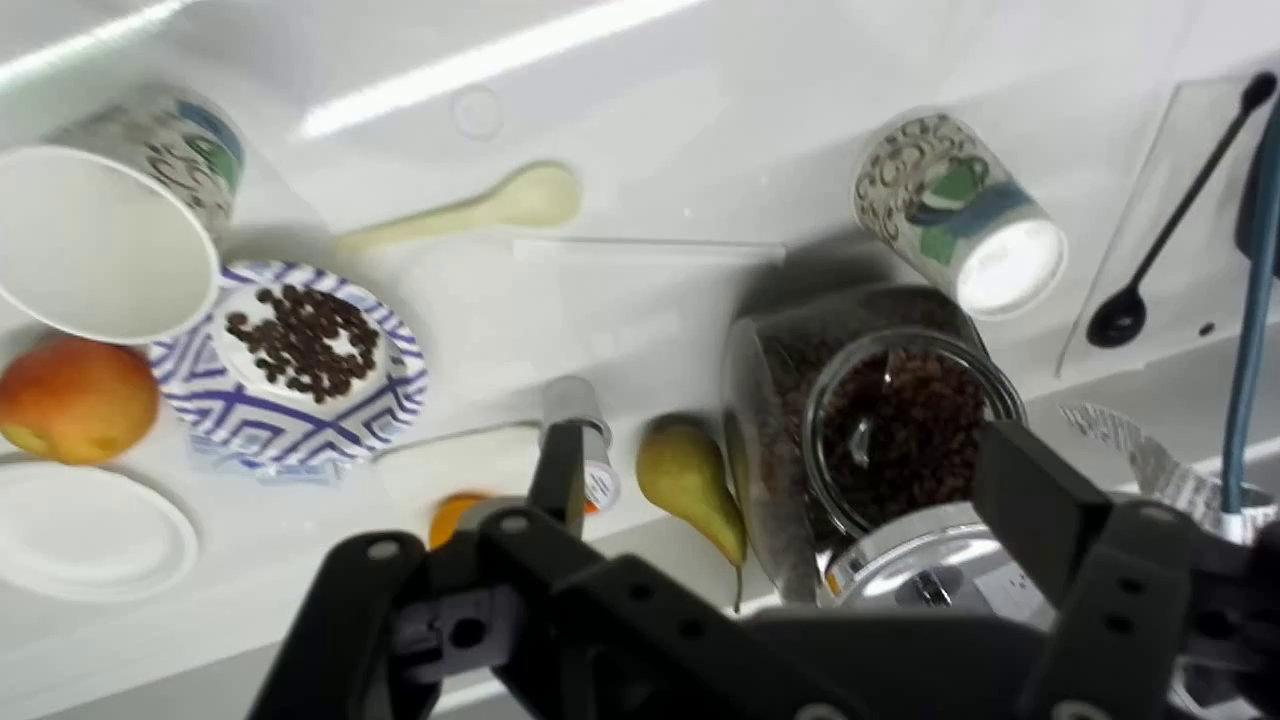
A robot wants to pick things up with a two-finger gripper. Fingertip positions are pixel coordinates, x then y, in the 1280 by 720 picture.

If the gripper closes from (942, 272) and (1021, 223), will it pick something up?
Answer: No

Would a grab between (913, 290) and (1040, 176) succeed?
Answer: Yes

